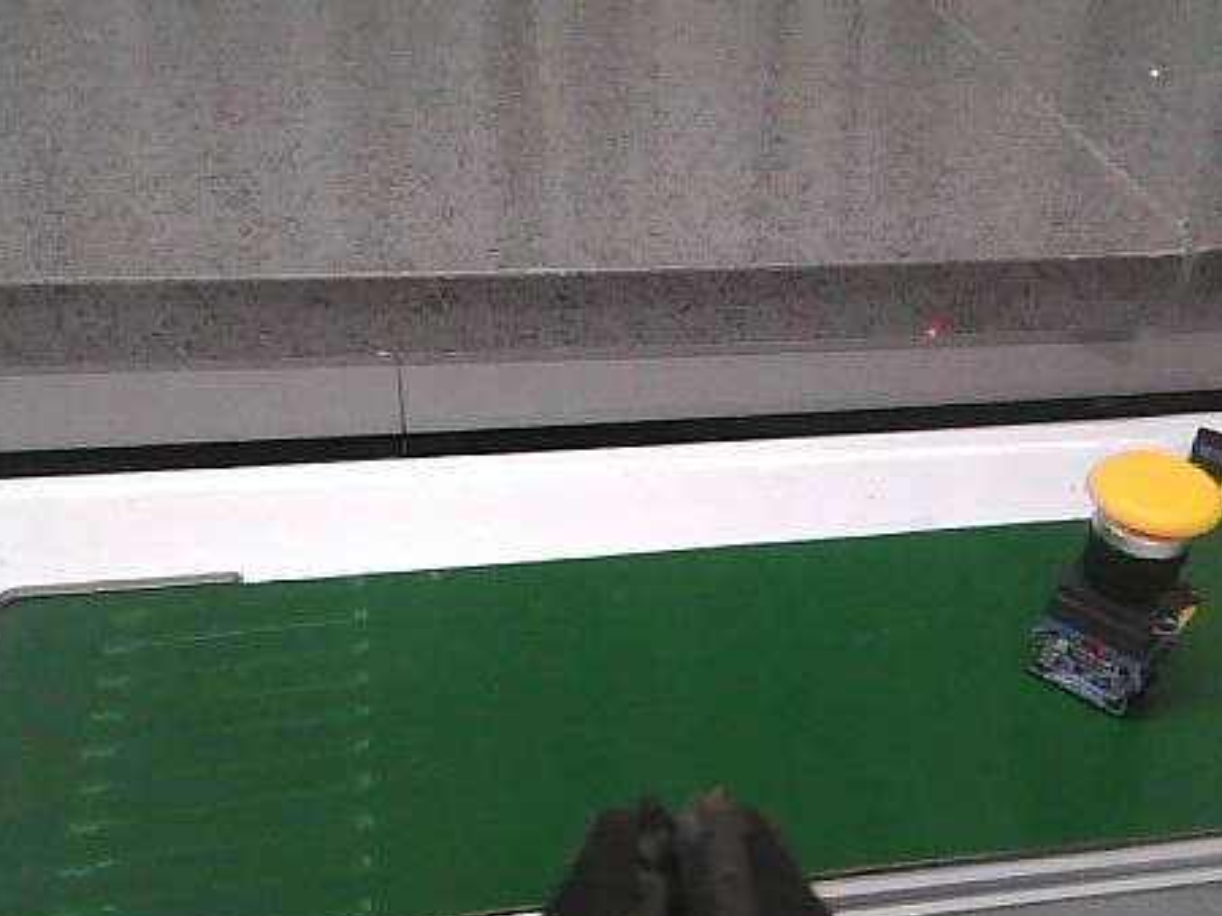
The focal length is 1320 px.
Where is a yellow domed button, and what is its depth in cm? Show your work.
Position in the image: (1150, 494)
Edges: (1093, 474), (1221, 517)
Size in the image = sqrt((1221 - 1093)^2 + (517 - 474)^2) = 135 px
Actual size ≈ 3.7 cm
Distance from the camera = focal length * actual size / size in the image = 1320 * 3.7 / 135 = 36.2 cm
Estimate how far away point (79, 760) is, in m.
0.383
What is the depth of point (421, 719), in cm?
40.1
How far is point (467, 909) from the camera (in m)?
0.349
